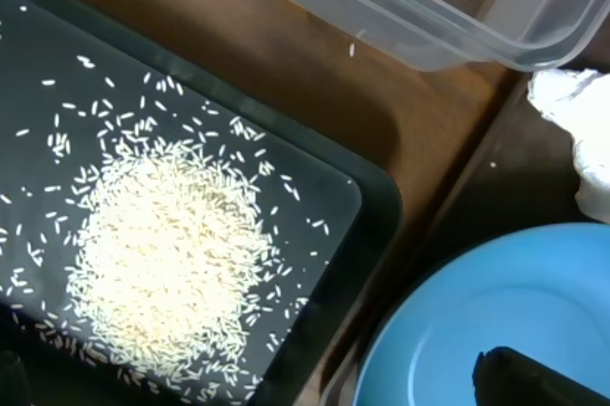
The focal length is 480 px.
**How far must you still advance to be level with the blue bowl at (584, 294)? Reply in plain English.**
The approach-axis offset between the TCP and the blue bowl at (584, 294) is 5.5in.

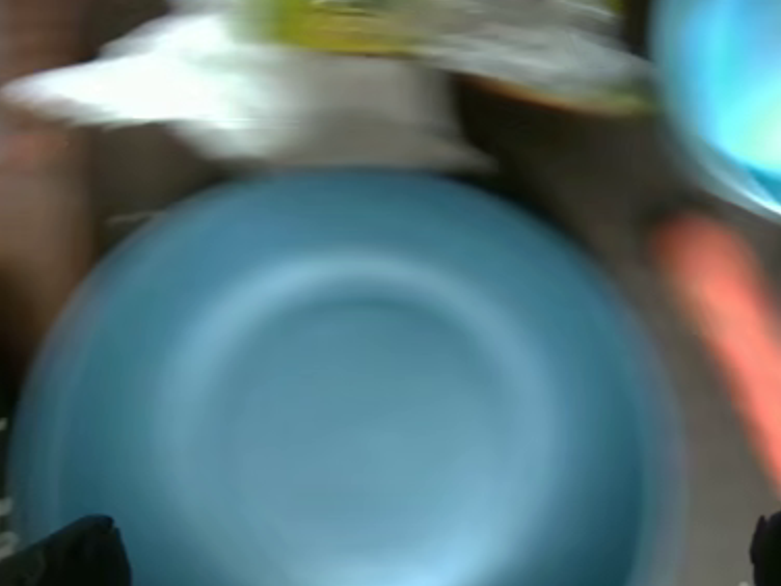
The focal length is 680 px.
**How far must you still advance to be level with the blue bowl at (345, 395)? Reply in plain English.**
The approach-axis offset between the TCP and the blue bowl at (345, 395) is 5.8in.

